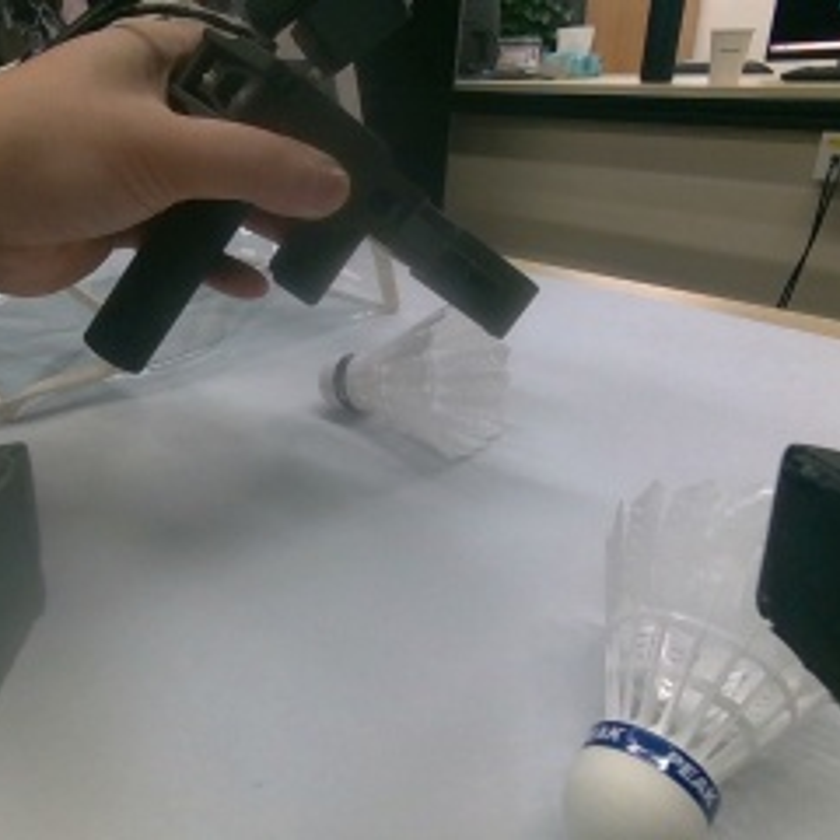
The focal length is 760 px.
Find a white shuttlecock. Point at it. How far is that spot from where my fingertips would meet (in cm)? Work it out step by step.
Where the fingertips would meet: pixel (391, 463), depth ≈ 11.2 cm
White shuttlecock: pixel (432, 376), depth ≈ 30.8 cm
Forward = object depth - fingertip depth = 30.8 - 11.2 = 19.6 cm
Right of the fingertips ≈ 3.2 cm
Down from the fingertips ≈ -2.4 cm
Distance = √(forward² + right² + down²) = √(19.6² + 3.2² + (-2.4)²) = 20.0 cm
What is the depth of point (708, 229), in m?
1.408
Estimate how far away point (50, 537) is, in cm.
26.3
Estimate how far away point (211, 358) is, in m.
0.410
